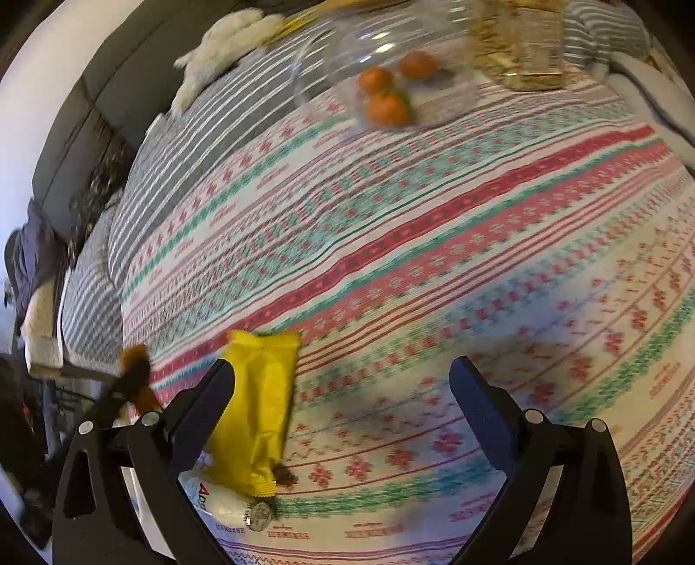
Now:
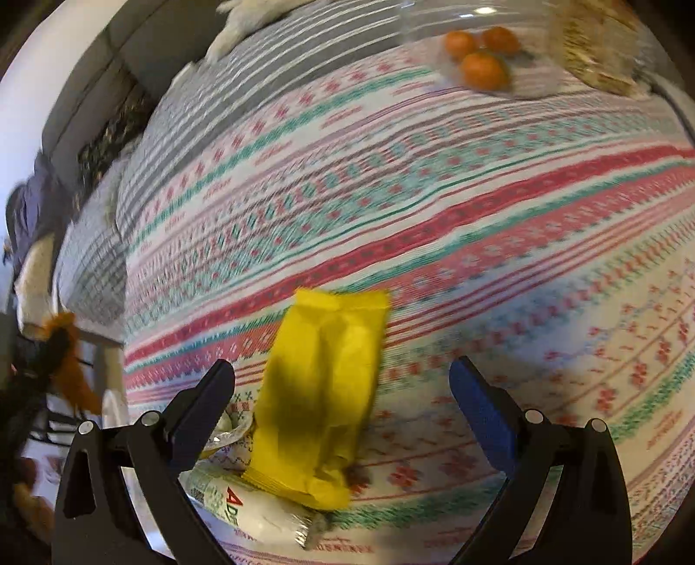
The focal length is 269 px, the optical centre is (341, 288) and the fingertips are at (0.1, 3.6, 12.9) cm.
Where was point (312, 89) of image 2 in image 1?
[251, 150]
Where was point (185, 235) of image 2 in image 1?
[164, 288]
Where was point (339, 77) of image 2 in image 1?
[272, 135]
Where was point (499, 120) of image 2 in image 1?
[399, 159]
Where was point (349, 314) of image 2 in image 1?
[268, 352]
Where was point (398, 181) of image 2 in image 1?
[308, 237]
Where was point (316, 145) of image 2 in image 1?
[252, 207]
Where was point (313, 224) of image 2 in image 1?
[248, 279]
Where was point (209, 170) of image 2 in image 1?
[178, 229]
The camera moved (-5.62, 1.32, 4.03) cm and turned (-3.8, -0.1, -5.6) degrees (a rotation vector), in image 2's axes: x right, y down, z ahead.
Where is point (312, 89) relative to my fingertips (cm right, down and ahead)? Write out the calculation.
Match in image 1: (251, 150)
Lens distortion: too large to triangulate
Depth by eye: about 21.4 cm
Right of the camera: about -2.9 cm
Down from the camera: about -19.9 cm
From the fingertips = (right, down, depth) - fingertips = (-2.9, -19.9, 21.4) - (0.1, 3.6, 12.9) = (-3.0, -23.5, 8.5) cm
Would the fingertips close on that exact spot? no
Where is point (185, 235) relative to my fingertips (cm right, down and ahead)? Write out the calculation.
Match in image 1: (164, 288)
Lens distortion: too large to triangulate
Depth by eye: about 23.4 cm
Right of the camera: about -15.8 cm
Down from the camera: about -5.3 cm
From the fingertips = (right, down, depth) - fingertips = (-15.8, -5.3, 23.4) - (0.1, 3.6, 12.9) = (-15.9, -8.9, 10.5) cm
Would the fingertips close on that exact spot? no
